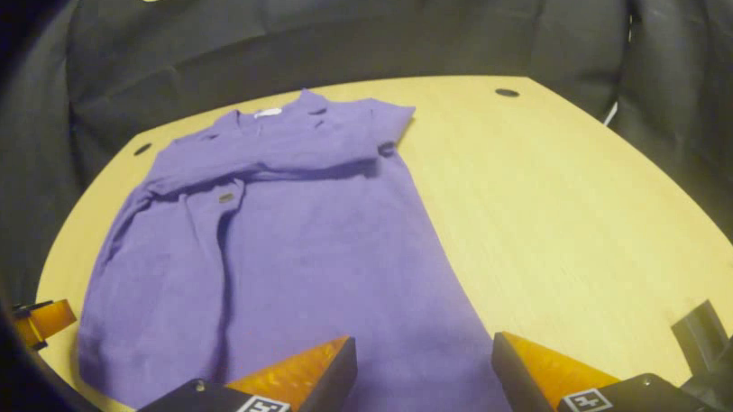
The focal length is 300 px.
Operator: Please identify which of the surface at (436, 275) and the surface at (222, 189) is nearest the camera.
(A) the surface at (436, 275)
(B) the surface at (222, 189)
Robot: A
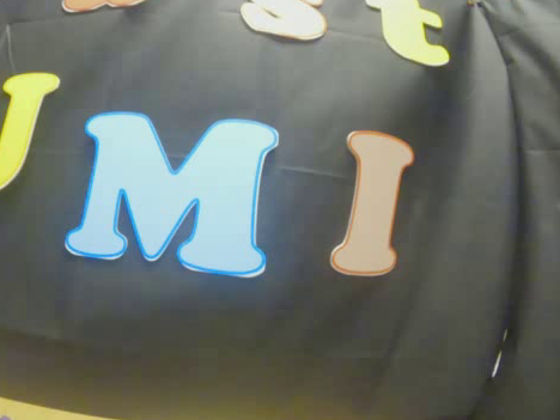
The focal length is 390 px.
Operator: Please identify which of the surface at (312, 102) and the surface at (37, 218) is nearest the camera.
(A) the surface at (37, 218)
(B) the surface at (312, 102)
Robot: A
